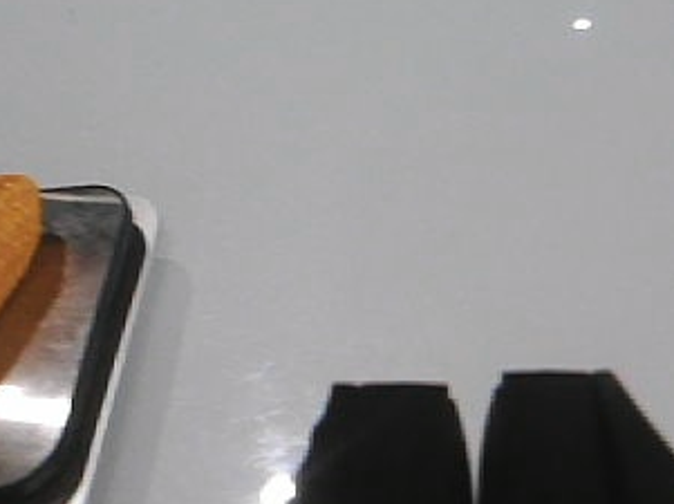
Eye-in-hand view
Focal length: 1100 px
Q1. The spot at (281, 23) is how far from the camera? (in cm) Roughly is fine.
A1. 59 centimeters.

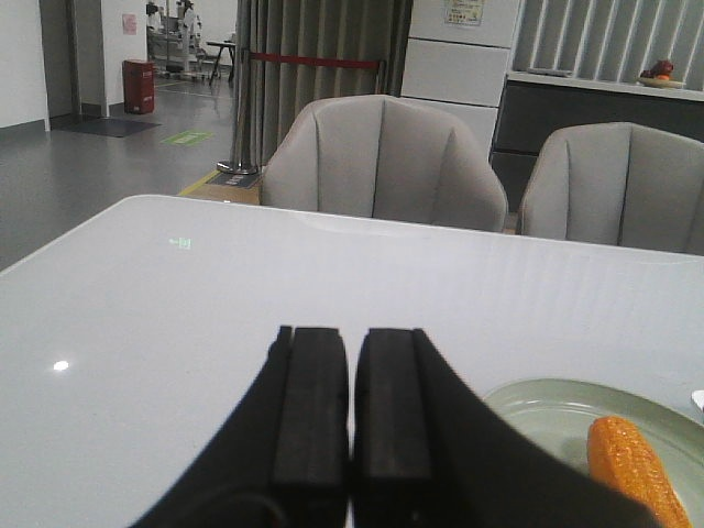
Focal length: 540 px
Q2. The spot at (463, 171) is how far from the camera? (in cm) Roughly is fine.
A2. 107 centimeters.

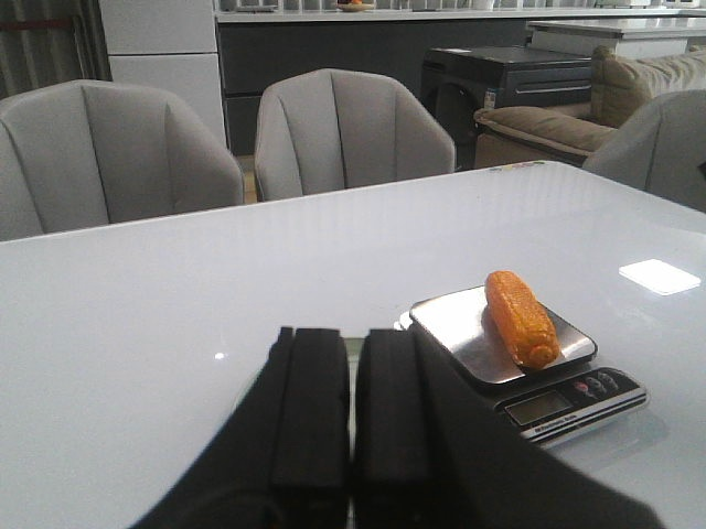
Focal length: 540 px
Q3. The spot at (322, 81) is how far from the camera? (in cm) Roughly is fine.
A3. 127 centimeters.

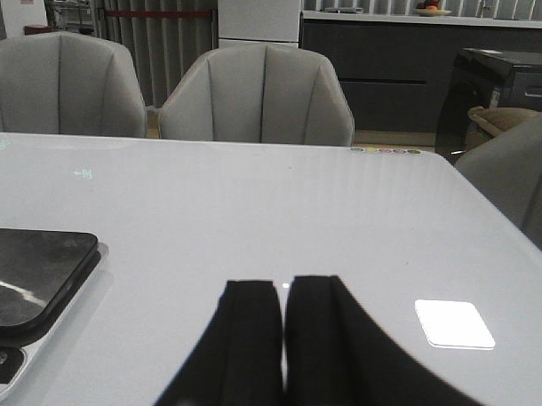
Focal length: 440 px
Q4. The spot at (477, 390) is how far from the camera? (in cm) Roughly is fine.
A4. 33 centimeters.

